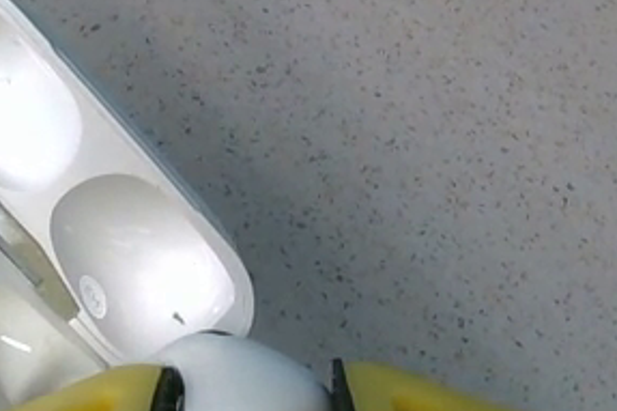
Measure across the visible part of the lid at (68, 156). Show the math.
Actual span ≈ 1.8 cm
Endpoints: (9, 213), (115, 112)
Span in the image = sqrt((115 - 9)^2 + (213 - 112)^2) = 146 px
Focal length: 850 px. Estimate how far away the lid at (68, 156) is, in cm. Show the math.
Distance = focal length * actual span / span in the image = 850 * 1.8 / 146 = 10.5 cm
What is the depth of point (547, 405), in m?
0.366
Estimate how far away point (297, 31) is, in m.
0.449
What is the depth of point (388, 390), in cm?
8.1
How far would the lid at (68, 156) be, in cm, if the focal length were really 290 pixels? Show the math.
Distance = focal length * actual span / span in the image = 290 * 1.8 / 146 = 3.6 cm
